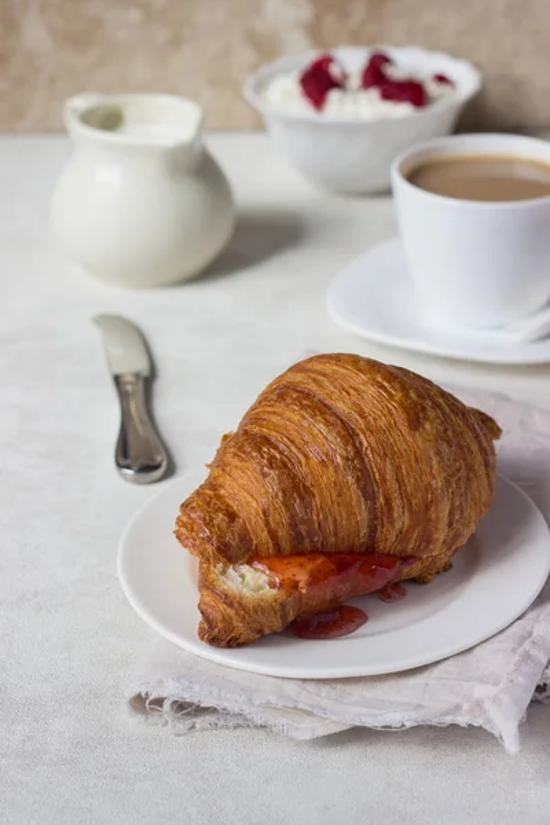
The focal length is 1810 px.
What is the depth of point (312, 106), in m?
0.977
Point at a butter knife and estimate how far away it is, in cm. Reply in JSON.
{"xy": [132, 402], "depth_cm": 79.9}
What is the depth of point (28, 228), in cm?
98.7
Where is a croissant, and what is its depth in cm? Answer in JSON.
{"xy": [334, 494], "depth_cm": 65.2}
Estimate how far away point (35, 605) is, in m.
0.690
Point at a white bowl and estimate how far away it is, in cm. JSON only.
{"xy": [354, 136], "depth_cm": 95.9}
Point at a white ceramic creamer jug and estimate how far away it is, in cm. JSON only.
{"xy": [140, 190], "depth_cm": 88.6}
